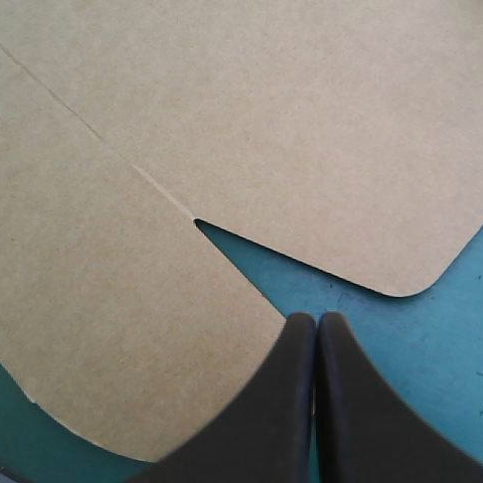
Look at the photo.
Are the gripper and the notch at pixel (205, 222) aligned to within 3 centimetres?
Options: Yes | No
No

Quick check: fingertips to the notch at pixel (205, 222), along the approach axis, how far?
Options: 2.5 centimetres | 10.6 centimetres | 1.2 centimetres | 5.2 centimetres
10.6 centimetres

